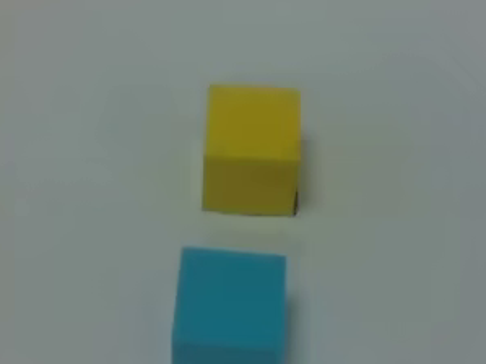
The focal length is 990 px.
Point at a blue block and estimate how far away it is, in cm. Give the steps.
Location: (231, 319)
Edge pixels: (175, 316), (287, 326)
Size in the image = √((287 − 175)² + (326 − 316)²) = 112 px
True size ≈ 4.2 cm
Distance = focal length × true size ÷ size in the image = 990 × 4.2 ÷ 112 = 37.1 cm
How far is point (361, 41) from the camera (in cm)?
51.7
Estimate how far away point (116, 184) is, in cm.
44.8
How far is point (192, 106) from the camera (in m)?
0.481
